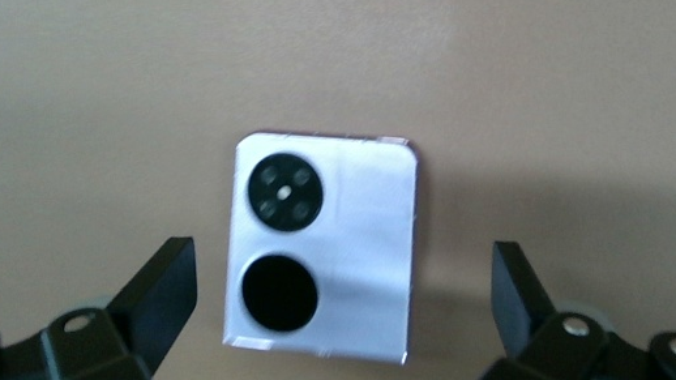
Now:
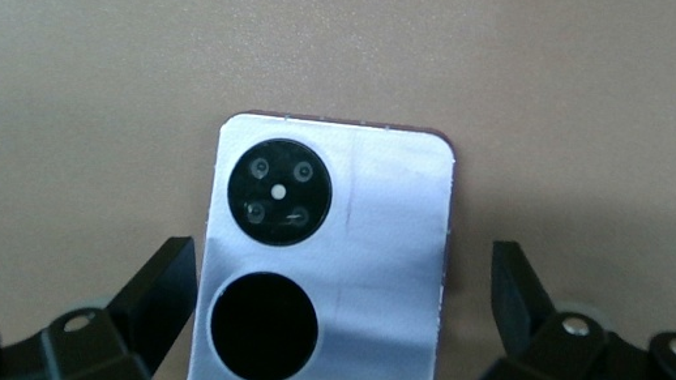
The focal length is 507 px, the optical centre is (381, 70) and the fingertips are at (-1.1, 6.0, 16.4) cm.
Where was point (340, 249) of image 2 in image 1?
[332, 234]
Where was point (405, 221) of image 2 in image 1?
[380, 211]
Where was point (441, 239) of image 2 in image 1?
[409, 224]
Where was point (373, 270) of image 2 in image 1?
[358, 249]
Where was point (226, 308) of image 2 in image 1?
[251, 279]
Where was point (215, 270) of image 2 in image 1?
[241, 252]
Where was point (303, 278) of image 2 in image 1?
[306, 257]
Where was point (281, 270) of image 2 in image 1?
[289, 251]
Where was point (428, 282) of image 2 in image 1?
[400, 257]
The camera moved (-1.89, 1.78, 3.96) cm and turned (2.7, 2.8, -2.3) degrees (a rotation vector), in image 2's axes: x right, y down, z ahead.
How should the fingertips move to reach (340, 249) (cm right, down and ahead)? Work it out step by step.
In image 1: (332, 234)
Lens distortion: small
Corrected for the turn = (332, 234) rotated by (-2.7, -2.8, 2.3) degrees = (299, 259)
Parallax in x = 299 - 340 = -41 px
Pixels from centre = 299 - 381 = -82 px
Depth = (focal length · move right - pixels from centre · move ahead) / parallax = (507 · (-1.89) - (-82) · 3.96) / (-41) = (-958.23 - (-324.72)) / (-41) = -633.51 / (-41) = 15.5 cm
Right of the camera = (x - centre x) · depth / focal length = (340 - 381) · 15.5 / 507 = -1.3 cm
Down from the camera = (y - centre y) · depth / focal length = (249 - 70) · 15.5 / 507 = 5.5 cm
From the fingertips = (right, down, depth) - fingertips = (-1.3, 5.5, 15.5) - (-1.1, 6.0, 16.4) = (-0.2, -0.5, -0.9) cm
Between the fingers? yes
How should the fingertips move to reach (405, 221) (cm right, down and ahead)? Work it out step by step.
In image 1: (380, 211)
Lens distortion: small
Corrected for the turn = (380, 211) rotated by (-2.7, -2.8, 2.3) degrees = (349, 237)
Parallax in x = 349 - 405 = -56 px
Pixels from centre = 349 - 381 = -32 px
Depth = (focal length · move right - pixels from centre · move ahead) / parallax = (507 · (-1.89) - (-32) · 3.96) / (-56) = (-958.23 - (-126.72)) / (-56) = -831.51 / (-56) = 14.8 cm
Right of the camera = (x - centre x) · depth / focal length = (405 - 381) · 14.8 / 507 = 0.7 cm
Down from the camera = (y - centre y) · depth / focal length = (221 - 70) · 14.8 / 507 = 4.4 cm
From the fingertips = (right, down, depth) - fingertips = (0.7, 4.4, 14.8) - (-1.1, 6.0, 16.4) = (1.8, -1.6, -1.6) cm
Between the fingers? maybe
